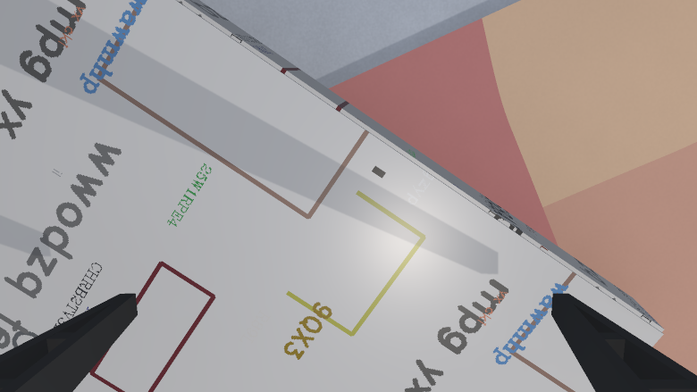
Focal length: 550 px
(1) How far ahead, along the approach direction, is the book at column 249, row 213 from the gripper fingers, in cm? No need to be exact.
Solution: About 1 centimeter, forward only.
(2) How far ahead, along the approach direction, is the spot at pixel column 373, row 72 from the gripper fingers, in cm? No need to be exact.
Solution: About 3 centimeters, forward only.
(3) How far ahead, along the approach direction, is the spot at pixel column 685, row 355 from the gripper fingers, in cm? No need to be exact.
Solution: About 3 centimeters, forward only.
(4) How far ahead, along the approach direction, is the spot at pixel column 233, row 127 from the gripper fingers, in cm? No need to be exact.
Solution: About 1 centimeter, forward only.
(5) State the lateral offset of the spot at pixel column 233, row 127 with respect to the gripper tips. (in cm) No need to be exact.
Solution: 3 centimeters to the left, roughly.
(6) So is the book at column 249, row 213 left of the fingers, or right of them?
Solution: Going by the photo, left.
